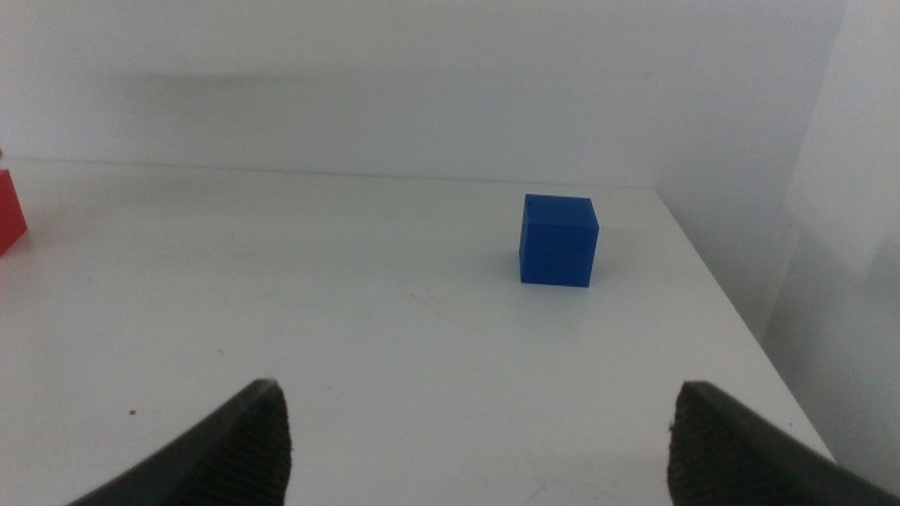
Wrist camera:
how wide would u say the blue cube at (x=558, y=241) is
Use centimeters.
5.2 centimeters
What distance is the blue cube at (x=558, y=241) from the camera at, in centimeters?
45.0 centimeters
